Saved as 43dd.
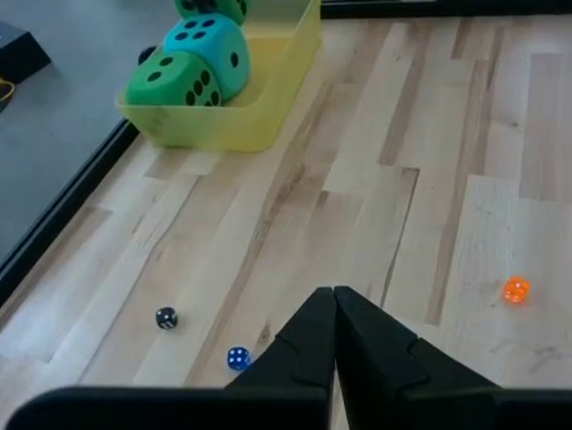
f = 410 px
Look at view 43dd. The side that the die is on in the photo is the left.
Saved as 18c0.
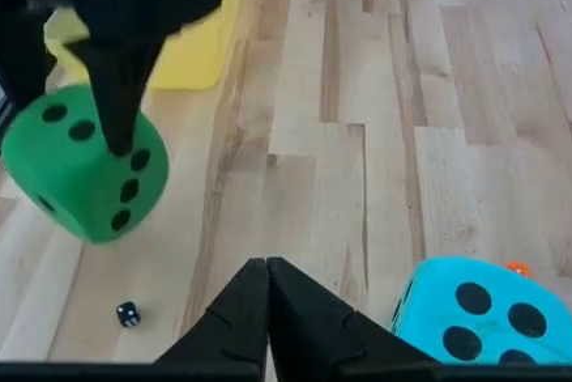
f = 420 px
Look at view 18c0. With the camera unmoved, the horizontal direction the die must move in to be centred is left.
